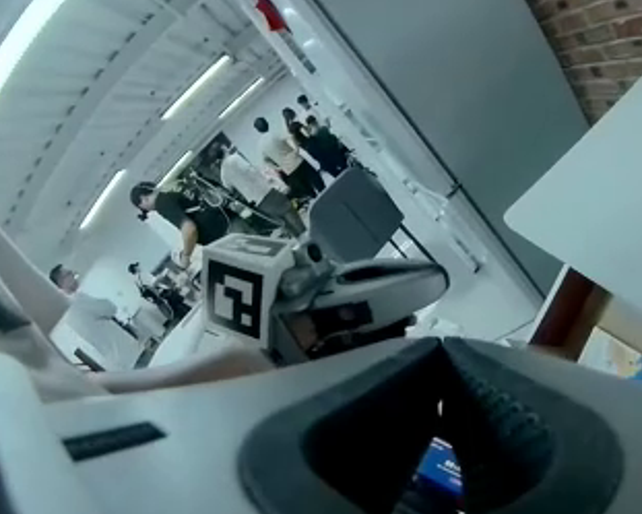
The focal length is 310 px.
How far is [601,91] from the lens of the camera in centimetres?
59.3

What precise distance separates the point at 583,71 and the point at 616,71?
12.9cm

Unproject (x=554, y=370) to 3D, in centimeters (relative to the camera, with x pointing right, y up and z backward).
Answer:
(6.2, -3.6, -7.2)

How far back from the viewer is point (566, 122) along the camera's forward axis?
0.680m

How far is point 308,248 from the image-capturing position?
30.1 centimetres

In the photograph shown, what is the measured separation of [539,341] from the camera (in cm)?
50.3

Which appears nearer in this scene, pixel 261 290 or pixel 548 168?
pixel 261 290

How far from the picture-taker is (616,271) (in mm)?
237

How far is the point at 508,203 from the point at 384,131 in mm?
428

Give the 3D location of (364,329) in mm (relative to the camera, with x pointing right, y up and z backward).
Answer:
(32, -57, -251)

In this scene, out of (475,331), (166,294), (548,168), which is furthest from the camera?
(166,294)

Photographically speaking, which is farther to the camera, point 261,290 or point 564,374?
point 261,290

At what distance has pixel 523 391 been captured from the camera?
0.068 meters

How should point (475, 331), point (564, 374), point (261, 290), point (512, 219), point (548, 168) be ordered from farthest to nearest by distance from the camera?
point (475, 331), point (548, 168), point (512, 219), point (261, 290), point (564, 374)

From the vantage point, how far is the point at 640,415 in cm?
4.3

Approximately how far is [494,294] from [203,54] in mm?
4752

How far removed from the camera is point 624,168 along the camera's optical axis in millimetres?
281

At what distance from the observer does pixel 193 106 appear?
4751 mm

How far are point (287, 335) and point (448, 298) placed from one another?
4.765 feet

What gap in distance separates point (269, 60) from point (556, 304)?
5266 millimetres

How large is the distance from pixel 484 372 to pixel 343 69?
2.439 ft

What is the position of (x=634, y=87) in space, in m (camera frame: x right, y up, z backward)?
(0.566, 0.308, -0.325)

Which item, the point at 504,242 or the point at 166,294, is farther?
the point at 166,294
